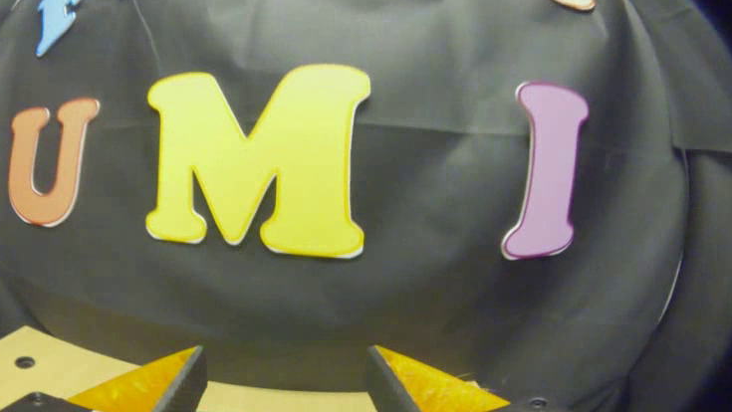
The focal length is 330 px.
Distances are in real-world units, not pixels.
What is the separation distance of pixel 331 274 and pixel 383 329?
14.6cm

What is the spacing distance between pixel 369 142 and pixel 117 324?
1.885ft

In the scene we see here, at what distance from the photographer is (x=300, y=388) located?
515mm

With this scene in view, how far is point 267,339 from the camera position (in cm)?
45.9

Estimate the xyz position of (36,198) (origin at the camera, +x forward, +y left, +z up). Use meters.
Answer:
(0.364, 0.620, 0.023)

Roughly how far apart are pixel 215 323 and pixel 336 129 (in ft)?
1.276

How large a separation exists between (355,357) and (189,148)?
18.66 inches

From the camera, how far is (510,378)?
1.798ft

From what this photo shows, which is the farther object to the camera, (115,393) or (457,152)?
(457,152)

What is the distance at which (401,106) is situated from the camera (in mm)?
435

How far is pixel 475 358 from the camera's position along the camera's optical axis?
552mm

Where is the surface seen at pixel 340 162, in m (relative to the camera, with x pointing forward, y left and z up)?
(0.430, 0.034, 0.067)

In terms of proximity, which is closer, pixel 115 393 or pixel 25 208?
pixel 115 393

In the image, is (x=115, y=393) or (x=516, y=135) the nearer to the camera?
(x=115, y=393)

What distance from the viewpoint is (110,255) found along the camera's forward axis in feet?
1.310

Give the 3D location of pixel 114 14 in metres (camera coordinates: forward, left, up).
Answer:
(0.379, 0.471, 0.465)

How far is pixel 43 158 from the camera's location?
1.197 feet

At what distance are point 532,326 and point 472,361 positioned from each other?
5.64 inches

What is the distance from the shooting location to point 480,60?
451 millimetres

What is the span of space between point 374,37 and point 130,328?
0.711m

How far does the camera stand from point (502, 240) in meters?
0.461
